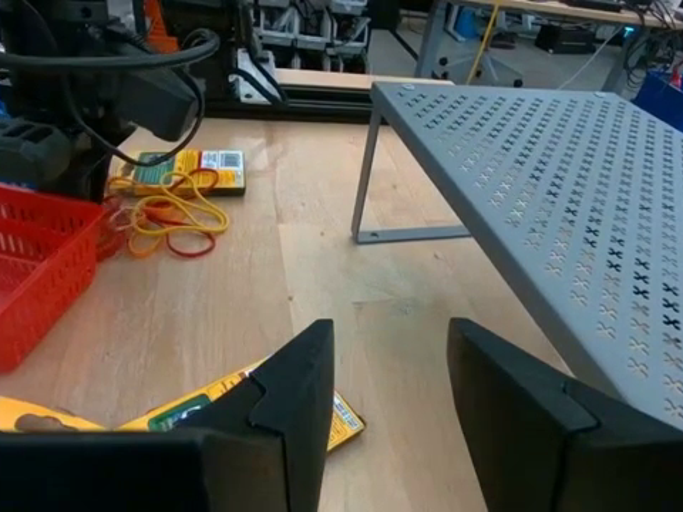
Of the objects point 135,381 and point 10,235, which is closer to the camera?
point 135,381

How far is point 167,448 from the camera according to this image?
0.035 m

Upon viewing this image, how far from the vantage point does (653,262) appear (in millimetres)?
198

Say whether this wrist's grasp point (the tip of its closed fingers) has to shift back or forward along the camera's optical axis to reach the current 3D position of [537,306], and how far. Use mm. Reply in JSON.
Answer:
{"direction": "forward", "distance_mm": 65}

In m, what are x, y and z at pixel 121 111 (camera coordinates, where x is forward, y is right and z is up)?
(0.292, -0.139, 0.092)

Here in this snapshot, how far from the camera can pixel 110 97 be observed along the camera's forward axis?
28.6 centimetres

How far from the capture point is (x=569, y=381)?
7.2 cm

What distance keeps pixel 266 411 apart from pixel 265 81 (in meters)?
0.572

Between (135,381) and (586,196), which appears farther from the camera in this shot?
(135,381)

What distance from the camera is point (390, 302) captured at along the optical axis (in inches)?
13.82

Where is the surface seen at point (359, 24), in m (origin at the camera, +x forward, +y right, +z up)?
(2.023, 0.079, 1.017)

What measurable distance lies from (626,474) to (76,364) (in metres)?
0.299

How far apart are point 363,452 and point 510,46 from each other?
4.318m

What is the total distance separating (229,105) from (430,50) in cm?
220.7

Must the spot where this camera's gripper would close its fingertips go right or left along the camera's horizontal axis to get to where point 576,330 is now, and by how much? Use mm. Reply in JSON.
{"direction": "right", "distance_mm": 70}

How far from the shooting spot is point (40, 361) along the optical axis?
10.78 inches

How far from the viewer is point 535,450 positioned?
0.066 metres

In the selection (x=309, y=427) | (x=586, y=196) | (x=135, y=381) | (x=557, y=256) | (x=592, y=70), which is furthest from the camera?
(x=592, y=70)

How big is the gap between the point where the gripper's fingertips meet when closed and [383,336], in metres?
0.219

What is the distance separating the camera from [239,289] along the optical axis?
341mm

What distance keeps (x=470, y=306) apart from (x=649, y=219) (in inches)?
6.01

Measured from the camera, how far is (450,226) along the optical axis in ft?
1.431

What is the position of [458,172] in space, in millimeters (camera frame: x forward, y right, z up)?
(237, 61, 43)

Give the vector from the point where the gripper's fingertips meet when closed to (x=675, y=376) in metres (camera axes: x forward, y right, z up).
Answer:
(0.038, 0.097, -0.020)

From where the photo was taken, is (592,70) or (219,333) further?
(592,70)

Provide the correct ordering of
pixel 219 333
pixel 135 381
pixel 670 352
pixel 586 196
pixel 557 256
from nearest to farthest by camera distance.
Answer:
pixel 670 352 < pixel 557 256 < pixel 586 196 < pixel 135 381 < pixel 219 333

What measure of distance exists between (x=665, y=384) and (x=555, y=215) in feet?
0.313
